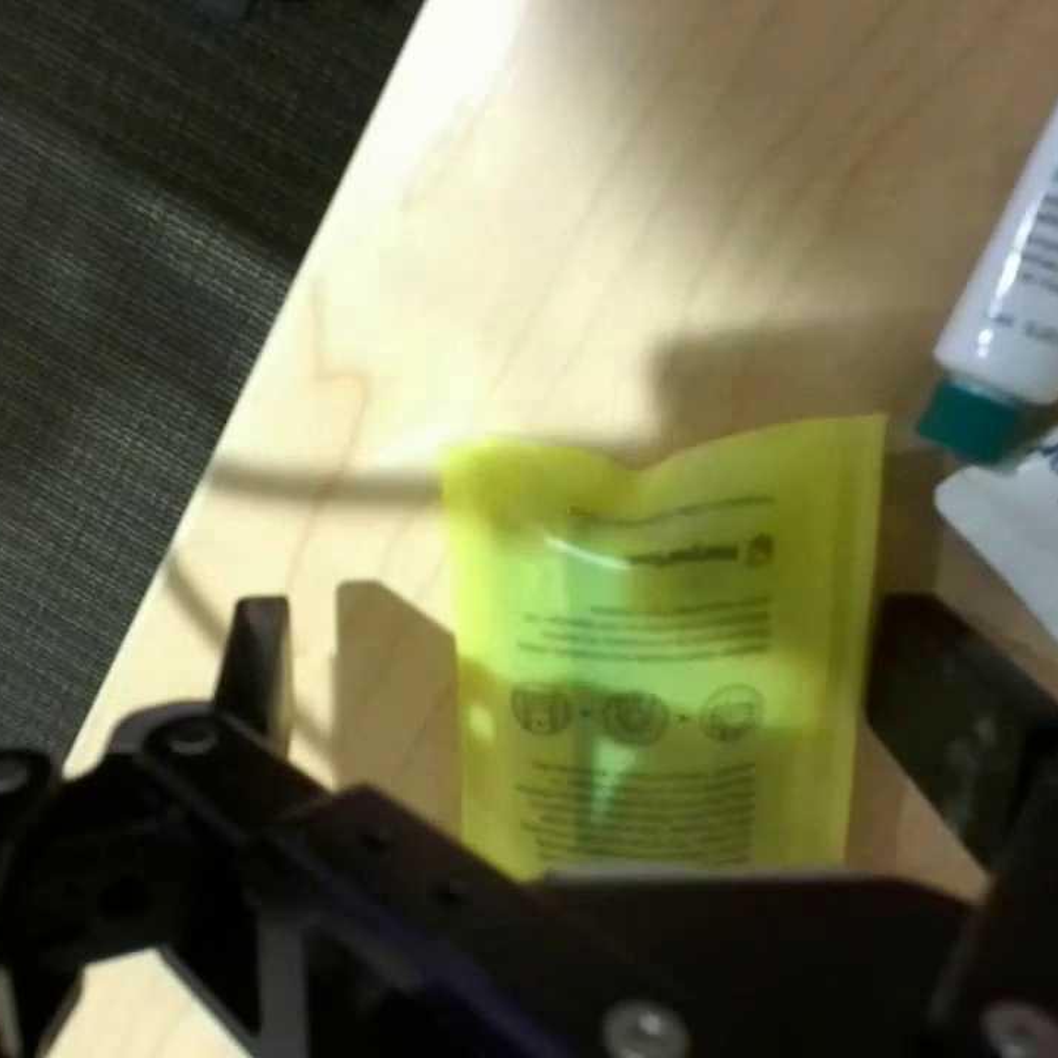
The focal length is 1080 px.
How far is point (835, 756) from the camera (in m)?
0.162
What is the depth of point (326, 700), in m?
0.191
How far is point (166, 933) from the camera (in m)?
0.116
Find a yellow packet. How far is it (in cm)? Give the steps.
Location: (669, 582)
Edge pixels: (460, 662), (865, 638)
Size in pixels = √((865 − 460)² + (662 − 638)²) = 406 px
True size ≈ 6.0 cm
Depth = focal length × true size ÷ size in pixels = 1080 × 6.0 ÷ 406 = 16.0 cm
